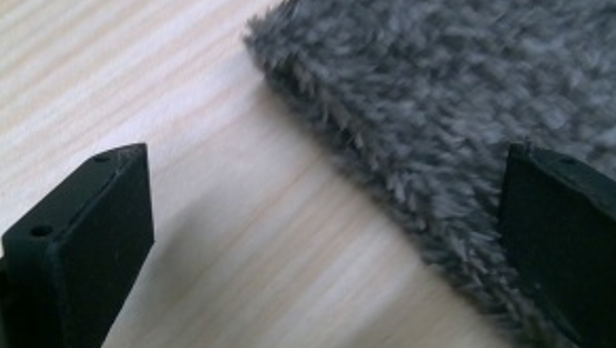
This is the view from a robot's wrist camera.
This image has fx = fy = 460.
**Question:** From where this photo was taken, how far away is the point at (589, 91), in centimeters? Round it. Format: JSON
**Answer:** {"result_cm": 10}

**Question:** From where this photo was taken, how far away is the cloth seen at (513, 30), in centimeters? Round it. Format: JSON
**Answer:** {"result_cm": 10}

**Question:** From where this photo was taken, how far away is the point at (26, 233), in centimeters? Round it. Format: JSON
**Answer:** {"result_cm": 6}

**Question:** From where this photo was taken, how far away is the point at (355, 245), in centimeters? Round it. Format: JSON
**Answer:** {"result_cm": 11}

